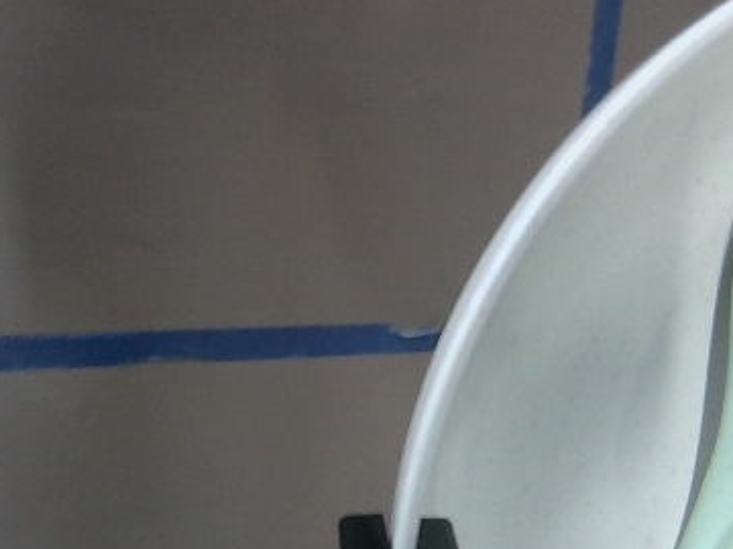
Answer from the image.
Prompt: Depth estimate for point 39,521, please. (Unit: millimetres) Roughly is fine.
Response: Roughly 262 mm

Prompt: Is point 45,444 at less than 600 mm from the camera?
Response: Yes

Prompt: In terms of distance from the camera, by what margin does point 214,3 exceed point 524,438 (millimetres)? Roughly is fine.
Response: Roughly 88 mm

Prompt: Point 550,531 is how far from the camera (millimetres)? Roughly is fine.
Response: Roughly 176 mm

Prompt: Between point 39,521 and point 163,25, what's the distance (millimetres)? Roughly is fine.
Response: Roughly 140 mm

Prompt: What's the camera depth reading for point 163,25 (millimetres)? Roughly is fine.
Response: Roughly 251 mm

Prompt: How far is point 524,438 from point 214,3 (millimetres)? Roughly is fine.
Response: Roughly 149 mm

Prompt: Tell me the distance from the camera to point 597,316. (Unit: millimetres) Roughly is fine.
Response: Roughly 166 mm

